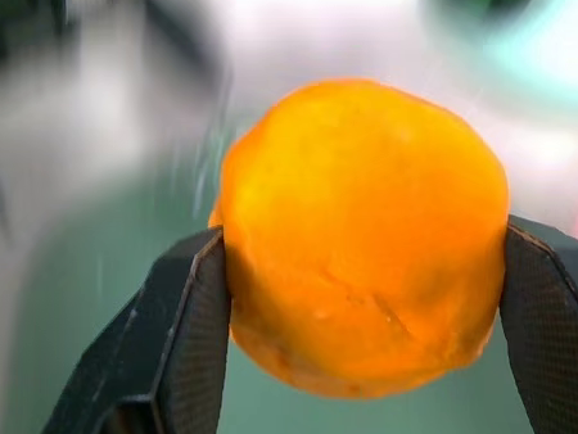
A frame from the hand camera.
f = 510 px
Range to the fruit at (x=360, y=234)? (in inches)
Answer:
I'd estimate 3.3 in.
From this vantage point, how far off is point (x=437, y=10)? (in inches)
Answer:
12.0 in from the camera.
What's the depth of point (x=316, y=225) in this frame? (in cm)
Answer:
Close to 8.4 cm.
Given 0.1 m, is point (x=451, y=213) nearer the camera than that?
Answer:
Yes.
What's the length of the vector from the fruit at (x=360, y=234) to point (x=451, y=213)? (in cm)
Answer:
It's about 1.6 cm.
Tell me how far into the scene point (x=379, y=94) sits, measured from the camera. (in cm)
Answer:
8.9 cm or so.
